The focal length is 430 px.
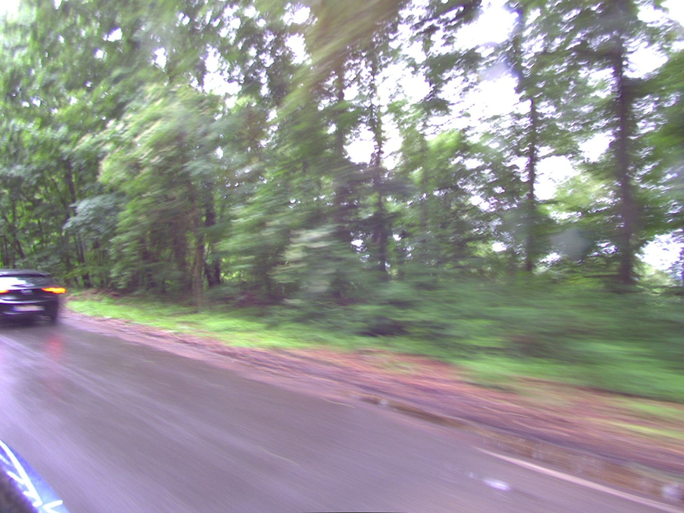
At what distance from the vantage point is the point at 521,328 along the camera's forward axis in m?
8.08

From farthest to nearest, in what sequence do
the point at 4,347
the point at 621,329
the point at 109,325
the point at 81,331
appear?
the point at 109,325 > the point at 81,331 > the point at 4,347 > the point at 621,329

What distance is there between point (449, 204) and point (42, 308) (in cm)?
2851

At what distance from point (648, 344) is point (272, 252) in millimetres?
8783

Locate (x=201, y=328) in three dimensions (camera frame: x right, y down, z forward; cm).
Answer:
(-374, 186, 1149)

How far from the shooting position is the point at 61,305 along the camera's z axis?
1086 cm

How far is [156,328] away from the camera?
10981mm

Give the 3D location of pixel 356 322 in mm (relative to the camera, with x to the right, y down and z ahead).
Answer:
(359, 1544, 10188)

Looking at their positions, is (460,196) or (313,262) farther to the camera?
(460,196)

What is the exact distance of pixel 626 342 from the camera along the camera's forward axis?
695 centimetres

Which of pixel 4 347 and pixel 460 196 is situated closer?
pixel 4 347

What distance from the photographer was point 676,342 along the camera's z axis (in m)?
6.81

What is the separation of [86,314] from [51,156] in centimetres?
965

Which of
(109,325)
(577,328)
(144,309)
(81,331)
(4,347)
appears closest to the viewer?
(577,328)

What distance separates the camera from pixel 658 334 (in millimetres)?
6938

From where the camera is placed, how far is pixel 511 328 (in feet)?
23.4

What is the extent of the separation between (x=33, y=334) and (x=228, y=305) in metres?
5.27

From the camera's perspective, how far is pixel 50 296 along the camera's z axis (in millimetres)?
10587

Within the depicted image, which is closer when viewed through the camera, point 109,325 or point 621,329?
point 621,329

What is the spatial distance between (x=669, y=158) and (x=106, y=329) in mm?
20999

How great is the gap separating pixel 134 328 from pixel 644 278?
42.9 feet

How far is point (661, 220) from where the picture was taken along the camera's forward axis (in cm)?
1341

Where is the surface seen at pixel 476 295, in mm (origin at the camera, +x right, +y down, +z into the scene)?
(2513, 712, 7917)
